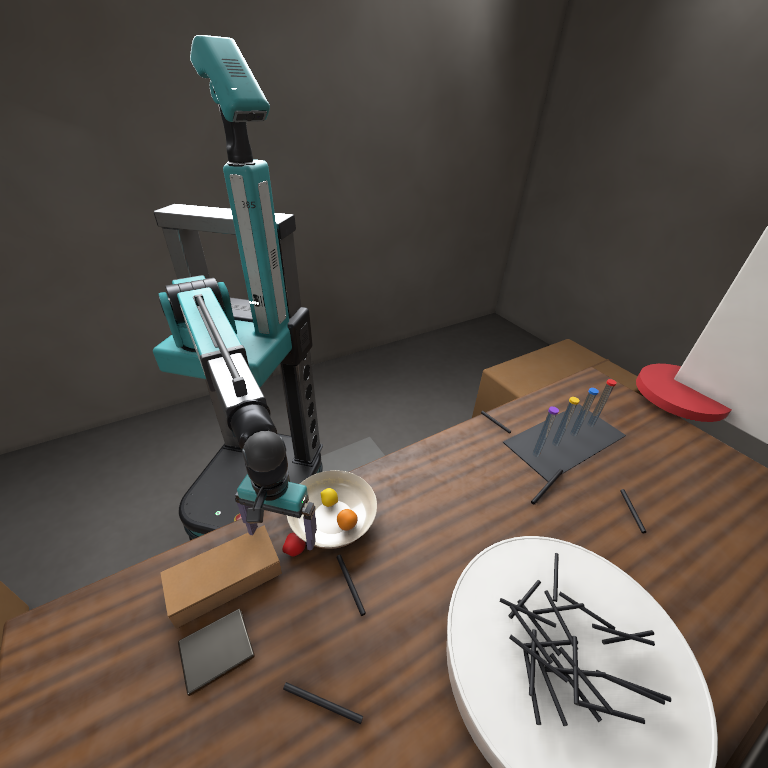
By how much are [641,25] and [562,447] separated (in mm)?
2499

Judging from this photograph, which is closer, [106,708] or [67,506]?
[106,708]

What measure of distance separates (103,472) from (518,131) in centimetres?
334.1

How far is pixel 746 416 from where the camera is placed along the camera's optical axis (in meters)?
1.308

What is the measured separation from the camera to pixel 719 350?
4.327ft

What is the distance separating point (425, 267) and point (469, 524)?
231.7cm

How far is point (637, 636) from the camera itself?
689mm

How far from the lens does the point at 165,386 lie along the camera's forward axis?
2.383 metres

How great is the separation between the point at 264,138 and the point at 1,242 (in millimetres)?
1235

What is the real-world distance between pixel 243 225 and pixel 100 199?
3.937ft

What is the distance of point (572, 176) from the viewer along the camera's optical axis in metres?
2.710

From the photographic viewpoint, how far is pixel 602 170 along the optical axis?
253.4cm

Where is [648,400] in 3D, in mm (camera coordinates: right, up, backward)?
(974, -61, -1447)

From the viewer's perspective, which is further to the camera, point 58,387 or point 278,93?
point 58,387

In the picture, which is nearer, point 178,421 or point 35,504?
point 35,504

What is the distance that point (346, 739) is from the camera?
66.4 centimetres

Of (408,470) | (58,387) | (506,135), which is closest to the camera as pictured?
(408,470)

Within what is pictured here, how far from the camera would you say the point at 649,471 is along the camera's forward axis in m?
1.171

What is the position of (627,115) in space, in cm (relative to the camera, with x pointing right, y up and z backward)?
(144.3, 159.1, -232.8)

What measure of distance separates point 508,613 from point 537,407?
0.789m

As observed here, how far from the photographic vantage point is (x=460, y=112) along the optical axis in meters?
2.437

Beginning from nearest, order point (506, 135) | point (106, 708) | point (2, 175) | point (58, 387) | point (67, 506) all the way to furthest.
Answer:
point (106, 708) → point (2, 175) → point (67, 506) → point (58, 387) → point (506, 135)

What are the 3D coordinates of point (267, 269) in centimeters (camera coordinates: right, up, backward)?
(-33.5, 32.9, -113.0)
